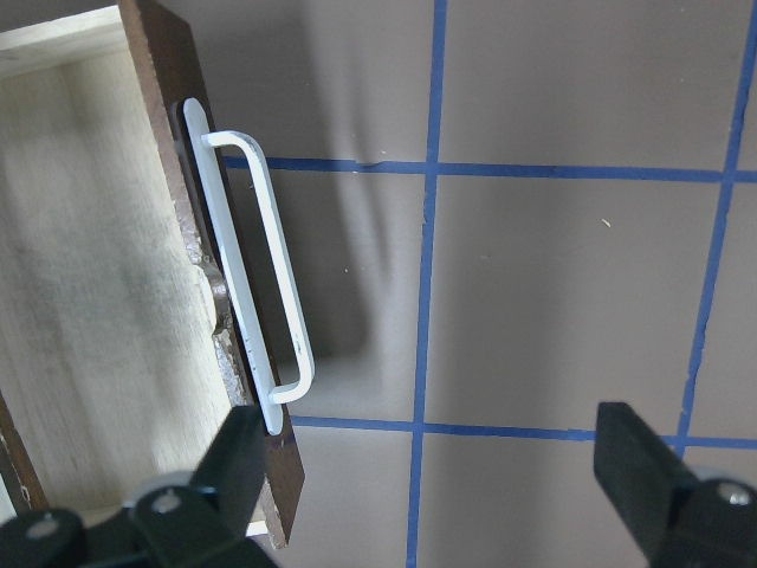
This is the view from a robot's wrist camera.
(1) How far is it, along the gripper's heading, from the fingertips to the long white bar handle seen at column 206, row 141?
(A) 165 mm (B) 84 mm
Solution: (A) 165 mm
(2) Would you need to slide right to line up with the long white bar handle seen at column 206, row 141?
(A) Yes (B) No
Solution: (B) No
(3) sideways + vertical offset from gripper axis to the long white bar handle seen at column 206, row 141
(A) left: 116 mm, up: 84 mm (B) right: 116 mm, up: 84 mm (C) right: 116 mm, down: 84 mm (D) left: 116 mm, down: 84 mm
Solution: (A) left: 116 mm, up: 84 mm
